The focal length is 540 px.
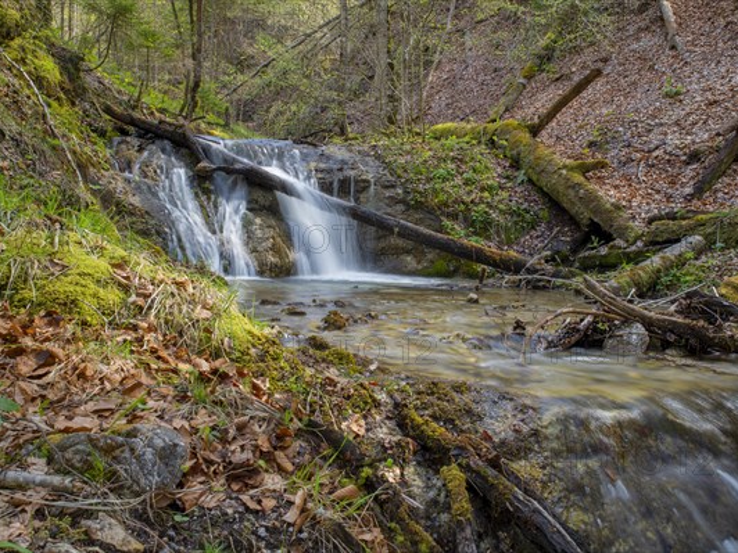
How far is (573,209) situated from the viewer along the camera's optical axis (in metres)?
10.7

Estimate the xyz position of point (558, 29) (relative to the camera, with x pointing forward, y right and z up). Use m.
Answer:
(18.82, 6.68, 8.70)

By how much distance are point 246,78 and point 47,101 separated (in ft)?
39.3

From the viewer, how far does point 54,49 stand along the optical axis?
897 cm

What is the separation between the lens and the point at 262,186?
10.5m

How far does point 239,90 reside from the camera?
19.4 meters

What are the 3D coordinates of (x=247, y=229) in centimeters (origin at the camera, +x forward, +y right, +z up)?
(1021, -228, 89)

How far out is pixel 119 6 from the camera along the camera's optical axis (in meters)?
9.44

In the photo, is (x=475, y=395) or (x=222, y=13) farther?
(x=222, y=13)

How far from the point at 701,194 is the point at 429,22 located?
9390mm

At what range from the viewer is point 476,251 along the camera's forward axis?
8.31 meters

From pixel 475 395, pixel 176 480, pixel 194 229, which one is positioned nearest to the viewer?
pixel 176 480

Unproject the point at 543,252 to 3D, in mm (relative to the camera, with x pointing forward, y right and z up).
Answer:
(9624, 3138, 424)

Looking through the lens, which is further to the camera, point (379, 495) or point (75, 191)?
point (75, 191)

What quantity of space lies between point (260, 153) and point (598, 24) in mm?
12988

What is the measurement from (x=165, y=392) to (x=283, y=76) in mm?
16874

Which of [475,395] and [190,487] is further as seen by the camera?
[475,395]

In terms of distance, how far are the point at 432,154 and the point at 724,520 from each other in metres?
11.0

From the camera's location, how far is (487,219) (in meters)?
11.4

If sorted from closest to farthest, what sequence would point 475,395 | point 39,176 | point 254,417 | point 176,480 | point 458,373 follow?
point 176,480 < point 254,417 < point 475,395 < point 458,373 < point 39,176

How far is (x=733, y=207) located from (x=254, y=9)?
18527 mm

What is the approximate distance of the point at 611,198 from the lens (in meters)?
10.6

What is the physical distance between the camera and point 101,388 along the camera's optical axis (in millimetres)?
2509
